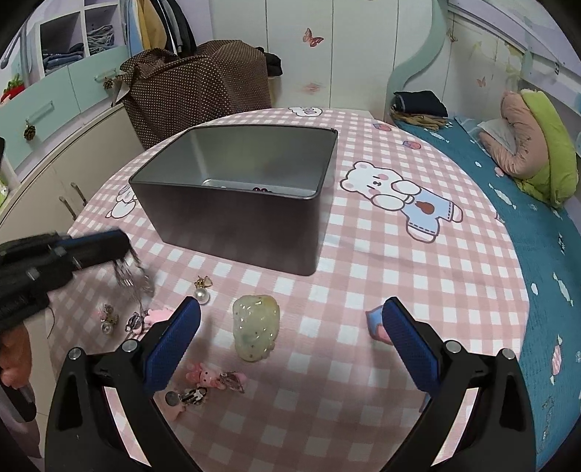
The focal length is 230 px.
Prompt: Along the viewing direction, how far away is point [186, 255]?
Response: Approximately 6.9 in

Prompt: Check which of point [184, 318] and point [302, 317] is farther from the camera.
Response: Point [302, 317]

Prompt: 3 in — is point [312, 336] closer than that to the camera? (Y/N)
Response: N

Prompt: Depth of point [240, 351] from the viewer?
Response: Approximately 4.8 in

Prompt: Compare the depth of point [123, 105] and point [266, 391]. Which is farther?
Response: Point [123, 105]

